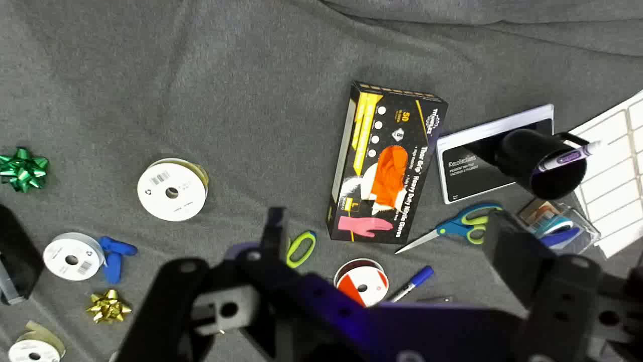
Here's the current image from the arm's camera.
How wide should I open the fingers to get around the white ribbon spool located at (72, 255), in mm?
85 mm
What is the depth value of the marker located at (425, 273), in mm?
I'd say 720 mm.
